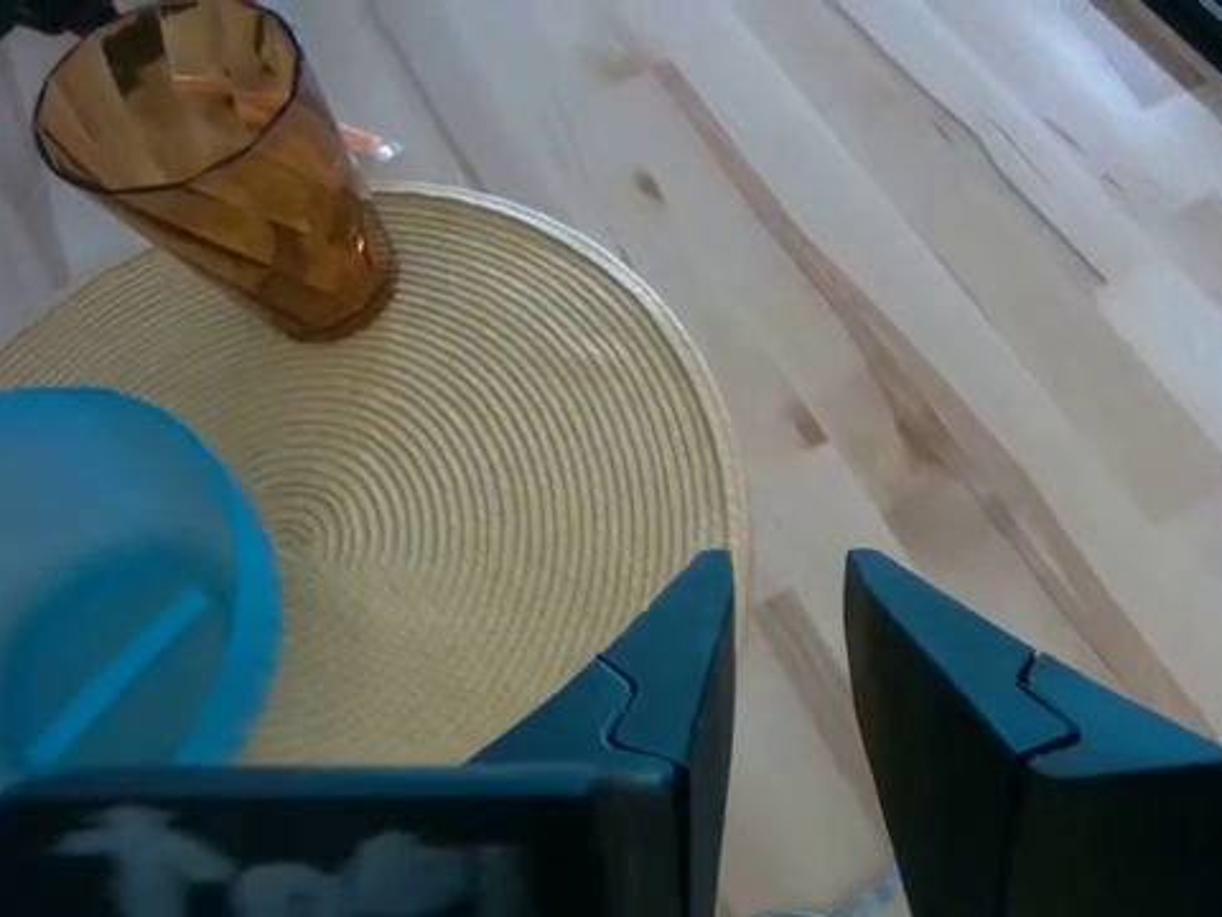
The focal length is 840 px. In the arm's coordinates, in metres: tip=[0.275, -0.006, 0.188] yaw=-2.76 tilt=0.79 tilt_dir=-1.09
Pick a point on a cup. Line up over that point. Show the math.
Cup: pixel (184, 123)
Where the gripper would land: (815, 741)
Offset right in the image ≈ -0.219 m
Offset up in the image ≈ 0.203 m
Image right, in the arm's axes = (cos(yaw), sin(yaw)) = (cos(-2.76), sin(-2.76)) = (-0.928, -0.372)
Image up, in the arm's axes = (-sin(yaw), cos(yaw)) = (0.372, -0.928)
Move = offset right × image right + offset up × image up = -0.219 × (-0.928, -0.372) + 0.203 × (0.372, -0.928) = (0.279, -0.107) m
Goal = tip + move = (0.275, -0.006) + (0.279, -0.107) = (0.554, -0.113) m
Length of the move = √(0.279² + (-0.107)²) = 0.299 m
Lined up to begin with (within 0.02 m)? 0.299 ≥ 0.02, so no
